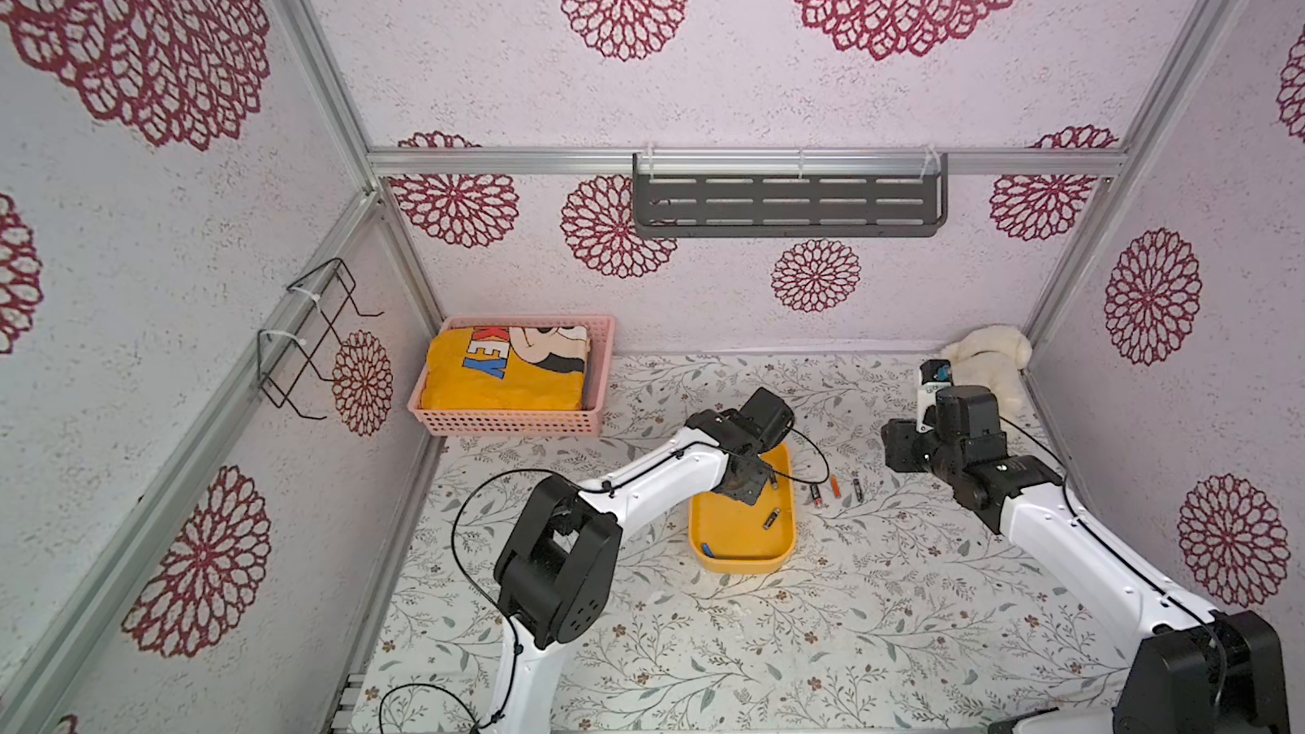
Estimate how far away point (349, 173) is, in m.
0.934
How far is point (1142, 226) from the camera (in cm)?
94.7
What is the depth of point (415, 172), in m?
0.980
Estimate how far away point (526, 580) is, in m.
0.541
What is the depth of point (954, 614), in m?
0.903
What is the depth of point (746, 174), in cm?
95.2
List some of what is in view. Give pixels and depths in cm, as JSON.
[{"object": "yellow folded cartoon shirt", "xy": [544, 367], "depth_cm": 112.8}, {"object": "pink plastic basket", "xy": [480, 374], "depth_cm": 109.2}]
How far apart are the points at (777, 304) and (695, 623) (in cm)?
63.5
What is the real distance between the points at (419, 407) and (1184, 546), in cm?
123.0
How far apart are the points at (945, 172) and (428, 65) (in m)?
0.773
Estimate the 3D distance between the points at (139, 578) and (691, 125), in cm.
85.7
